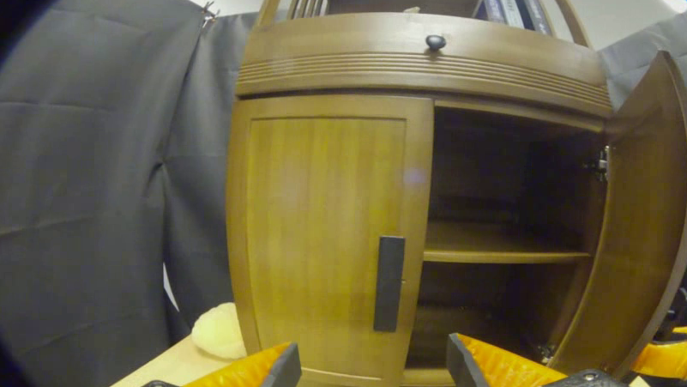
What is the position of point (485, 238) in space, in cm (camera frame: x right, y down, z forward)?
(24.8, 8.9, 42.8)

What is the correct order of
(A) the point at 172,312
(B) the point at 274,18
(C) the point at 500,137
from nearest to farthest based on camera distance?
(B) the point at 274,18, (C) the point at 500,137, (A) the point at 172,312

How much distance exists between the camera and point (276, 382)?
9.9 centimetres

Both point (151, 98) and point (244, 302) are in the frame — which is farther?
point (151, 98)

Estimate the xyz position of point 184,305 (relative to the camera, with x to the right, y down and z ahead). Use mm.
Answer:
(-727, 550, 988)

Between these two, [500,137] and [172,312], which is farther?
[172,312]

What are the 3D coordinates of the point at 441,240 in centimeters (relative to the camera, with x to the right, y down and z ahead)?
(15.7, 8.6, 41.5)

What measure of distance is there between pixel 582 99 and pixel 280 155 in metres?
0.467

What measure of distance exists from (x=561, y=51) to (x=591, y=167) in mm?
225

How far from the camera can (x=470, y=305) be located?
66.4 cm

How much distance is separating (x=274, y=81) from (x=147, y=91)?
86.2cm

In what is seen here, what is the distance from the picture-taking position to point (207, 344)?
1.657 feet

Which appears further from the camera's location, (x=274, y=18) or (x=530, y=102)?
(x=274, y=18)

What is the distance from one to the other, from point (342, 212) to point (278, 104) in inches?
7.88

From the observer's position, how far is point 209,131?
1006 mm

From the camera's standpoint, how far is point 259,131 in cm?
38.2

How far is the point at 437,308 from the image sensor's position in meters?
0.667

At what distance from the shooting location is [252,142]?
38.5cm

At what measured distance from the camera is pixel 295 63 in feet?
1.185

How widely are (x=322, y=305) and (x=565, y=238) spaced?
471 millimetres

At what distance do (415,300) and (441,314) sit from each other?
36.3cm

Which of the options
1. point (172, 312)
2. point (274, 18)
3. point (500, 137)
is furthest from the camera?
point (172, 312)

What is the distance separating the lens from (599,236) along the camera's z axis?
266 mm
